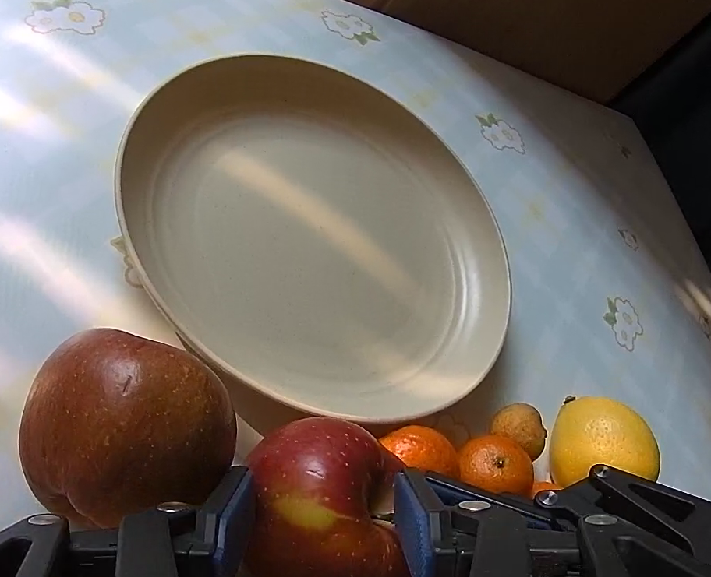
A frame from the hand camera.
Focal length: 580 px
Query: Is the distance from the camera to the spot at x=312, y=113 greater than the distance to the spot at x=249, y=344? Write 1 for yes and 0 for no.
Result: 1
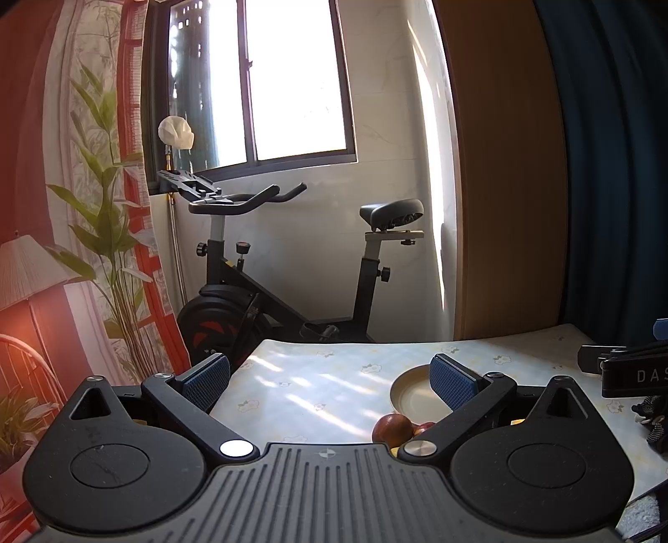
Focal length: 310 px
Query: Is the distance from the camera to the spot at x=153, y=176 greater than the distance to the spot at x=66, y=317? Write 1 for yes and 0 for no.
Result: 1
